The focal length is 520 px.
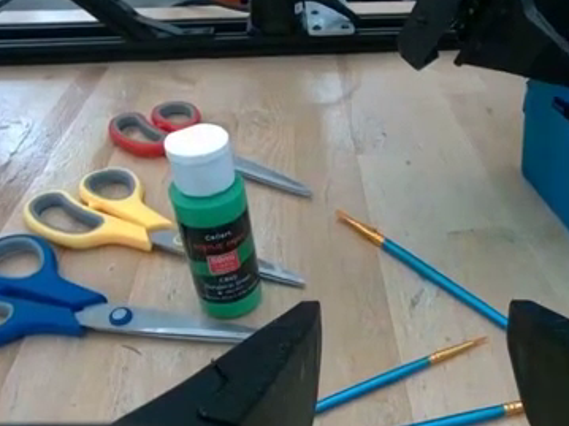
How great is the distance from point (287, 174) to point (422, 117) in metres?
0.14

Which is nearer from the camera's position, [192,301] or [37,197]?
[192,301]

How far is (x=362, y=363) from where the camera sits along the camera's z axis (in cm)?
24.4

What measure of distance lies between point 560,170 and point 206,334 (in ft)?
0.75

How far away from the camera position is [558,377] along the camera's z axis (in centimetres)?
7.7

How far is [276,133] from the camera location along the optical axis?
432 millimetres

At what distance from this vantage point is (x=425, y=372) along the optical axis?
235 millimetres

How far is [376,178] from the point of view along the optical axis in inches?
14.51

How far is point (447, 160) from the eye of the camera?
381 mm

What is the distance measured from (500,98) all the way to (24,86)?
1.477ft

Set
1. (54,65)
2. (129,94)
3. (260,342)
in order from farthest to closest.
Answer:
(54,65) > (129,94) > (260,342)

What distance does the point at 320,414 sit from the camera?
0.22m

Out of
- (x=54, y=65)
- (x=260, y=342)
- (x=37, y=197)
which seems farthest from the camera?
(x=54, y=65)

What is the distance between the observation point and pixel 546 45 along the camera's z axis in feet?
0.90

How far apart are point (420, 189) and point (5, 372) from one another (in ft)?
0.86

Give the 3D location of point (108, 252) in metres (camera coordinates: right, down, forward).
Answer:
(-0.104, 0.024, 0.328)

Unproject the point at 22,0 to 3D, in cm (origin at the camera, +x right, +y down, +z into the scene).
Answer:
(-150.1, -123.5, 330.9)

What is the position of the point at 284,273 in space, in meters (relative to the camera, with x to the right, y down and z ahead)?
(0.001, 0.034, 0.293)

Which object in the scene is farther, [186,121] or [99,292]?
[186,121]

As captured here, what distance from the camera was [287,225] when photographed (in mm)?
334

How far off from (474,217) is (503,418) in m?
0.15

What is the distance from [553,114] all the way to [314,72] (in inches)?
10.94

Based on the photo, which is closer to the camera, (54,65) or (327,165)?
(327,165)
